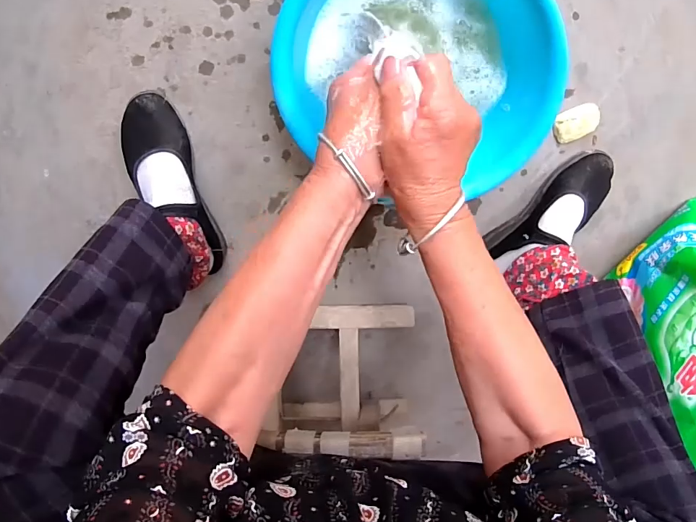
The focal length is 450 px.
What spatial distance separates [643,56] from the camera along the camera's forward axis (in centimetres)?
41.2

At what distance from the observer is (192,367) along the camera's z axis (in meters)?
0.261

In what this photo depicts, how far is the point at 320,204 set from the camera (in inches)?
11.27

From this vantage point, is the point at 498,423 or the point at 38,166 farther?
the point at 38,166

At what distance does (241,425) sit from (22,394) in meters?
0.148

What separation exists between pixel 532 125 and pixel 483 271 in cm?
17.1

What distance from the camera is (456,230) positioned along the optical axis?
0.978 ft

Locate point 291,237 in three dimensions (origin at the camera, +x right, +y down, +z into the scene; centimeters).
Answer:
(-3.6, -1.5, 28.0)

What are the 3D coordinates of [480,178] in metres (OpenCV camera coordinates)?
(0.125, -0.076, 0.403)

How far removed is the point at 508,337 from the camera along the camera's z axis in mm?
296

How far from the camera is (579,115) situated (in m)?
0.455

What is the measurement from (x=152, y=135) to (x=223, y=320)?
0.271 m

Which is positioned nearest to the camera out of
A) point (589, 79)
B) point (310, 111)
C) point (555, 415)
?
point (555, 415)

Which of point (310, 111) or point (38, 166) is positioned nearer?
point (310, 111)

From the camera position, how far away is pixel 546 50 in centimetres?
33.3

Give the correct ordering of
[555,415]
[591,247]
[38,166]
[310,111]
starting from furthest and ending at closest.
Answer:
1. [591,247]
2. [38,166]
3. [310,111]
4. [555,415]

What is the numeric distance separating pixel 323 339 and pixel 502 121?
1.293 feet

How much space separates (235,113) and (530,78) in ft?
1.004

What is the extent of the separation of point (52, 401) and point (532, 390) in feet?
1.055

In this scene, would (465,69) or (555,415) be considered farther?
(465,69)

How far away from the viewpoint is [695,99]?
0.438m

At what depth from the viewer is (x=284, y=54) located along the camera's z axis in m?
0.331

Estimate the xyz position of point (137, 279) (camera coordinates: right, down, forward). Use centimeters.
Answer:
(-18.3, 1.8, 35.8)
